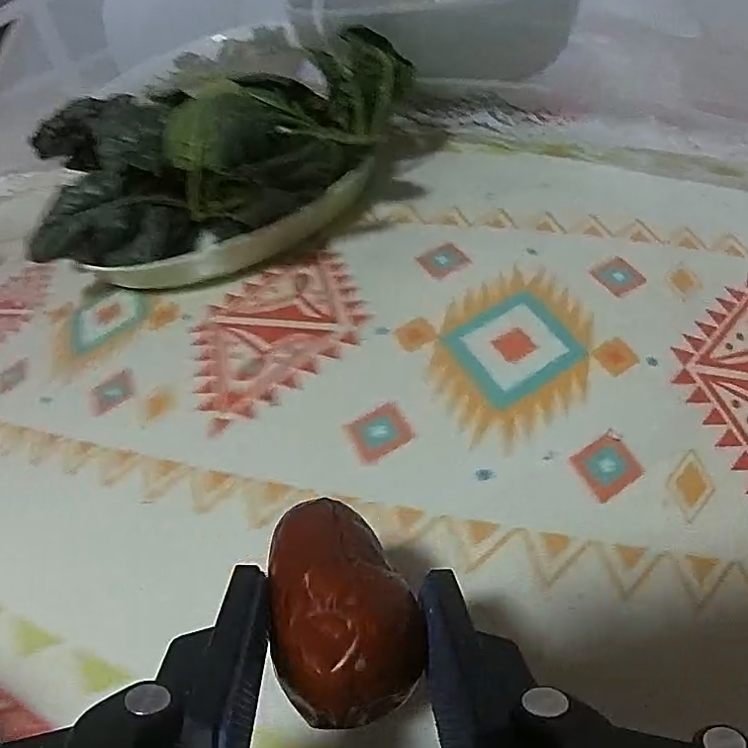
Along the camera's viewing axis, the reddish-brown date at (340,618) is 101 millimetres out.
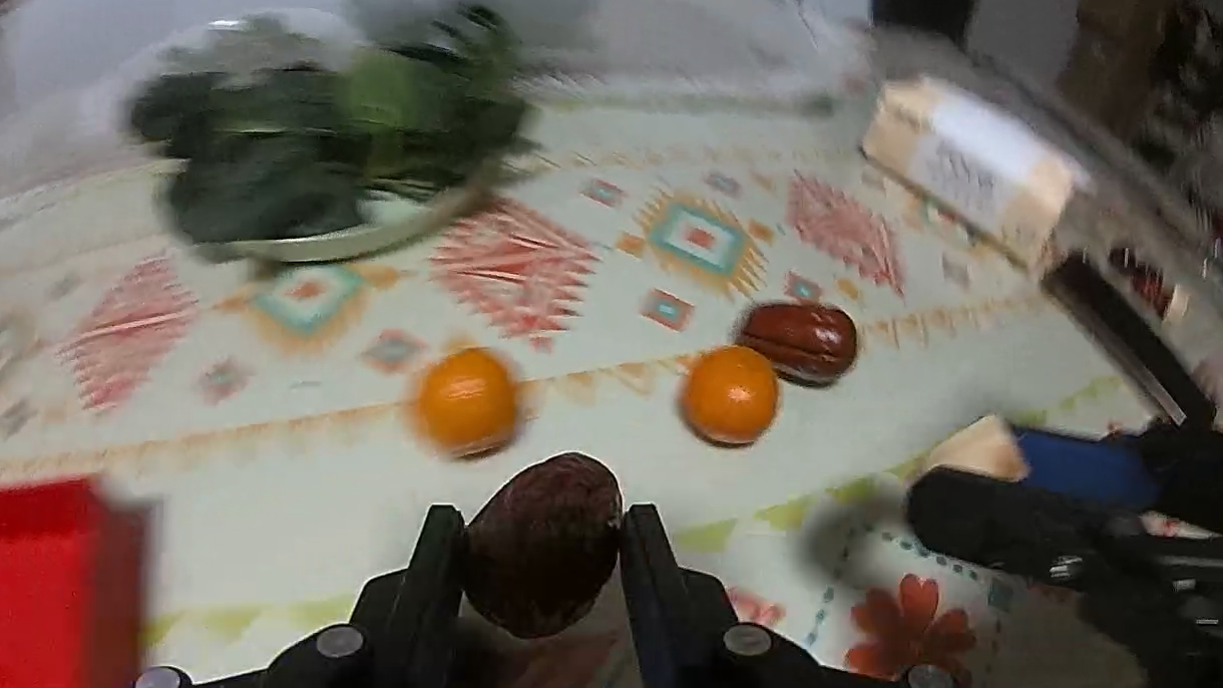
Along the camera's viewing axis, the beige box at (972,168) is 293 millimetres out.
